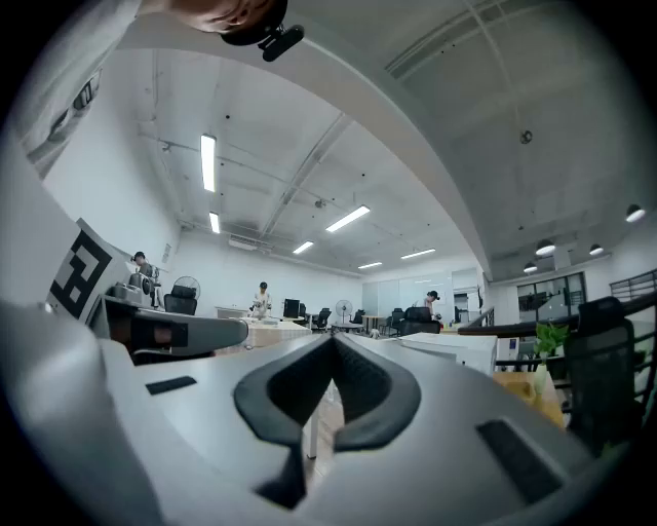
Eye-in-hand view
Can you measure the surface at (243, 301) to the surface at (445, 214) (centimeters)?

599.6

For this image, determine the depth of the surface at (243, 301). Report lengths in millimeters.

4219

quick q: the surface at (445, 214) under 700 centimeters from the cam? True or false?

True.

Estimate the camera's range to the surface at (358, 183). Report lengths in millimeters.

2774

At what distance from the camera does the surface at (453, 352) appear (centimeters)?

44.6

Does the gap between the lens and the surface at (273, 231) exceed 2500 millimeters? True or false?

True.

